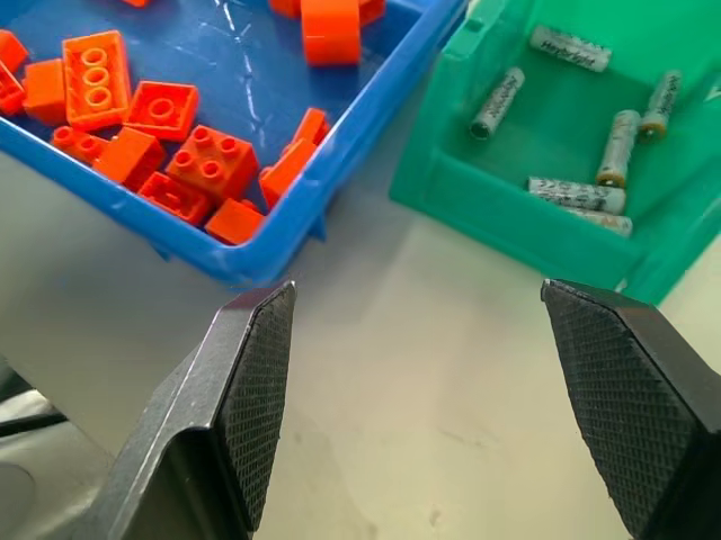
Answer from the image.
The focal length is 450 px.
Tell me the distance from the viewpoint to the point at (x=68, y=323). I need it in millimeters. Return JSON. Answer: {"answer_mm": 194}
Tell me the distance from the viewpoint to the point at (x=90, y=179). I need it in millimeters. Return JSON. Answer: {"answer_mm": 157}
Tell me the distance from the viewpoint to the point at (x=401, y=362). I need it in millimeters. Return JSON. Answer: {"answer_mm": 194}
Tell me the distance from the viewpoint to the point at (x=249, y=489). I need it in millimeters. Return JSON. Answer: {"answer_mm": 66}
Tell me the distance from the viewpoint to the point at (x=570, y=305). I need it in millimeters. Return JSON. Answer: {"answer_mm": 90}
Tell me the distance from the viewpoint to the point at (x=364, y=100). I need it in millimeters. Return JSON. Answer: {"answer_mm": 185}
